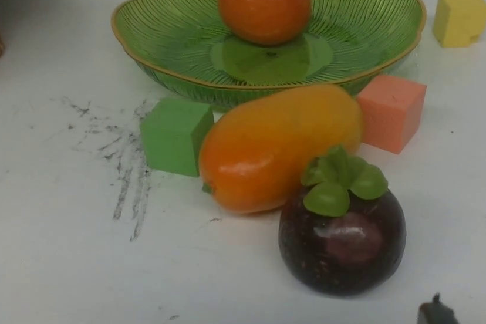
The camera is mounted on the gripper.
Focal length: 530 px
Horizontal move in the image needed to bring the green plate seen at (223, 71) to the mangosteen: right.
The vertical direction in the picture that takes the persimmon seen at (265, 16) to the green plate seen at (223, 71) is down.
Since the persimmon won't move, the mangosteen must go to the left in the image to meet it.
